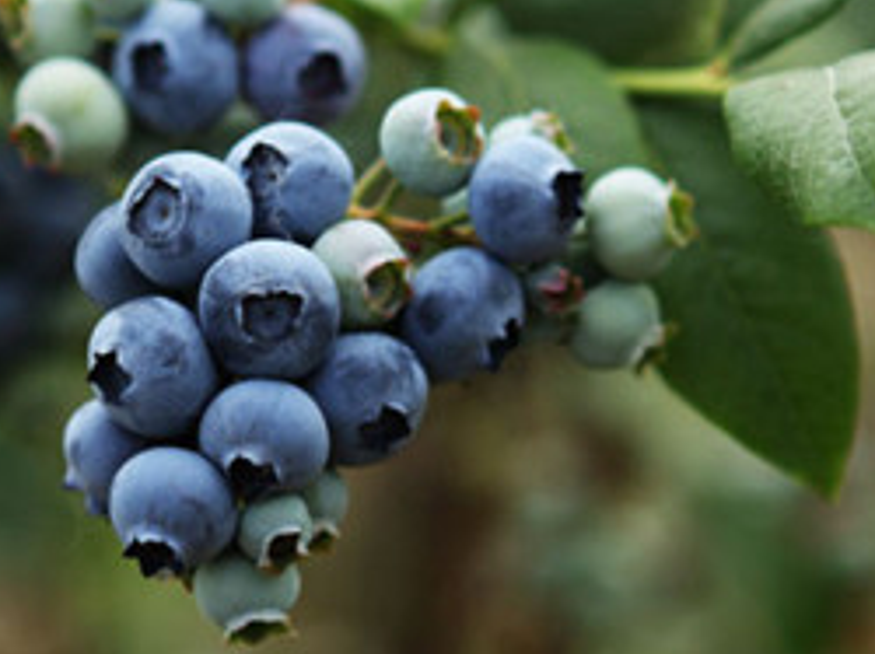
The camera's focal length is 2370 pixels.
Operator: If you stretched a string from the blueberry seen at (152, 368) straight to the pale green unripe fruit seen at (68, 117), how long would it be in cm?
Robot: 4 cm
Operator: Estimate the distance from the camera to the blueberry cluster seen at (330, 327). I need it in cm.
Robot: 23 cm
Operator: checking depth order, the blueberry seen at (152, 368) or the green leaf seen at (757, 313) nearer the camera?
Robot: The blueberry
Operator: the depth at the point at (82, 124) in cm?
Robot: 26 cm
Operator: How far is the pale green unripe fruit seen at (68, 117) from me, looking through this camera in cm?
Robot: 26 cm
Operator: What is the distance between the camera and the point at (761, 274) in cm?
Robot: 27 cm
